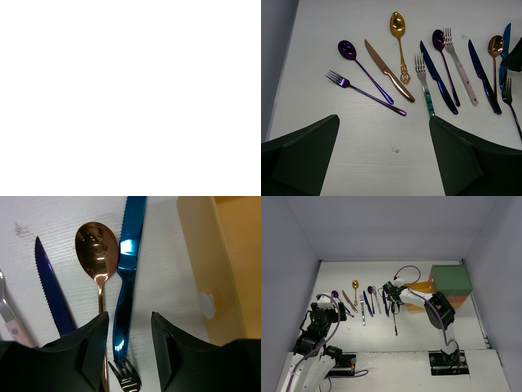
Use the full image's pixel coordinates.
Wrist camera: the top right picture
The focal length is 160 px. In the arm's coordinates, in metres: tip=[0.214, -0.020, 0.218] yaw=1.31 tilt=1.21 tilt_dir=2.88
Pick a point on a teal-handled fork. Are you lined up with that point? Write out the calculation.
Teal-handled fork: pixel (421, 67)
Going straight down, the gripper lands at: (386, 139)
Gap right in the picture ≈ 0.085 m
Gap up in the picture ≈ 0.178 m
Picture right, in the arm's axes = (cos(yaw), sin(yaw)) = (cos(1.31), sin(1.31)) = (0.258, 0.966)
Picture up, in the arm's axes = (-sin(yaw), cos(yaw)) = (-0.966, 0.258)
Move = gap right × picture right + gap up × picture up = 0.085 × (0.258, 0.966) + 0.178 × (-0.966, 0.258) = (-0.150, 0.128) m
New position = tip + move = (0.214, -0.020) + (-0.150, 0.128) = (0.064, 0.108) m
Distance to move = √((-0.150)² + 0.128²) = 0.197 m
Lined up (within 0.02 m)? 0.197 ≥ 0.02, so no
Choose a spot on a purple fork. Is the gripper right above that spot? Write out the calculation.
Purple fork: pixel (342, 81)
Going straight down, the gripper lands at: (386, 139)
Gap right in the picture ≈ -0.108 m
Gap up in the picture ≈ 0.134 m
Picture right, in the arm's axes = (cos(yaw), sin(yaw)) = (cos(1.31), sin(1.31)) = (0.258, 0.966)
Picture up, in the arm's axes = (-sin(yaw), cos(yaw)) = (-0.966, 0.258)
Move = gap right × picture right + gap up × picture up = -0.108 × (0.258, 0.966) + 0.134 × (-0.966, 0.258) = (-0.157, -0.070) m
New position = tip + move = (0.214, -0.020) + (-0.157, -0.070) = (0.057, -0.090) m
Distance to move = √((-0.157)² + (-0.070)²) = 0.172 m
Lined up (within 0.02 m)? 0.172 ≥ 0.02, so no
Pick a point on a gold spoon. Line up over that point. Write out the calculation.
Gold spoon: pixel (397, 24)
Going straight down, the gripper lands at: (386, 139)
Gap right in the picture ≈ 0.025 m
Gap up in the picture ≈ 0.292 m
Picture right, in the arm's axes = (cos(yaw), sin(yaw)) = (cos(1.31), sin(1.31)) = (0.258, 0.966)
Picture up, in the arm's axes = (-sin(yaw), cos(yaw)) = (-0.966, 0.258)
Move = gap right × picture right + gap up × picture up = 0.025 × (0.258, 0.966) + 0.292 × (-0.966, 0.258) = (-0.276, 0.099) m
New position = tip + move = (0.214, -0.020) + (-0.276, 0.099) = (-0.062, 0.079) m
Distance to move = √((-0.276)² + 0.099²) = 0.293 m
Lined up to begin with (within 0.02 m)? 0.293 ≥ 0.02, so no
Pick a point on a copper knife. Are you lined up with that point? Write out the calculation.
Copper knife: pixel (383, 67)
Going straight down, the gripper lands at: (386, 139)
Gap right in the picture ≈ -0.010 m
Gap up in the picture ≈ 0.176 m
Picture right, in the arm's axes = (cos(yaw), sin(yaw)) = (cos(1.31), sin(1.31)) = (0.258, 0.966)
Picture up, in the arm's axes = (-sin(yaw), cos(yaw)) = (-0.966, 0.258)
Move = gap right × picture right + gap up × picture up = -0.010 × (0.258, 0.966) + 0.176 × (-0.966, 0.258) = (-0.173, 0.036) m
New position = tip + move = (0.214, -0.020) + (-0.173, 0.036) = (0.041, 0.016) m
Distance to move = √((-0.173)² + 0.036²) = 0.177 m
Lined up (within 0.02 m)? 0.177 ≥ 0.02, so no
